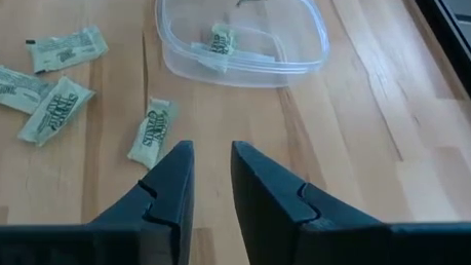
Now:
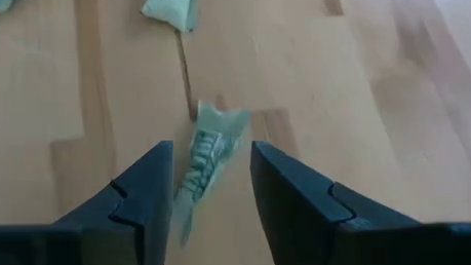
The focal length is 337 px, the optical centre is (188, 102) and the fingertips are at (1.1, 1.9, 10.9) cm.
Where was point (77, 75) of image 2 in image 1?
[80, 193]
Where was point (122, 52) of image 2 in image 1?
[111, 180]
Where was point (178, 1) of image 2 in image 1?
[151, 151]
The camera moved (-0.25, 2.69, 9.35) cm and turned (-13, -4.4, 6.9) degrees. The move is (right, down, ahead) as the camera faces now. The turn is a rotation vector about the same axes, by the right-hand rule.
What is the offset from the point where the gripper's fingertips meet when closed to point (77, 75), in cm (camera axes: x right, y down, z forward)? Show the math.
Same point in image 1: (80, 193)
Lens distortion: small
Corrected for the turn = (80, 193) rotated by (13, 4.4, -6.9) degrees = (118, 124)
Parallax in y = 124 - 75 = 49 px
Pixels from centre = 124 - 102 = 22 px
Depth = (focal length · move down - pixels from centre · move ahead) / parallax = (337 · 2.69 - 22 · 9.35) / 49 = (906.53 - 205.7) / 49 = 700.83 / 49 = 14.3 cm
Right of the camera = (x - centre x) · depth / focal length = (77 - 188) · 14.3 / 337 = -4.7 cm
Down from the camera = (y - centre y) · depth / focal length = (75 - 102) · 14.3 / 337 = -1.1 cm
Offset = (right, down, depth) - fingertips = (-4.7, -1.1, 14.3) - (1.1, 1.9, 10.9) = (-5.8, -3.0, 3.4) cm
Between the fingers? no
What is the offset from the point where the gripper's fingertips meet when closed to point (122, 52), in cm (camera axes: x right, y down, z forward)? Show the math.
Same point in image 1: (111, 180)
Lens distortion: small
Corrected for the turn = (111, 180) rotated by (13, 4.4, -6.9) degrees = (145, 109)
Parallax in y = 109 - 52 = 57 px
Pixels from centre = 109 - 102 = 7 px
Depth = (focal length · move down - pixels from centre · move ahead) / parallax = (337 · 2.69 - 7 · 9.35) / 57 = (906.53 - 65.45) / 57 = 841.08 / 57 = 14.8 cm
Right of the camera = (x - centre x) · depth / focal length = (122 - 188) · 14.8 / 337 = -2.9 cm
Down from the camera = (y - centre y) · depth / focal length = (52 - 102) · 14.8 / 337 = -2.2 cm
Offset = (right, down, depth) - fingertips = (-2.9, -2.2, 14.8) - (1.1, 1.9, 10.9) = (-4.0, -4.1, 3.9) cm
Between the fingers? no
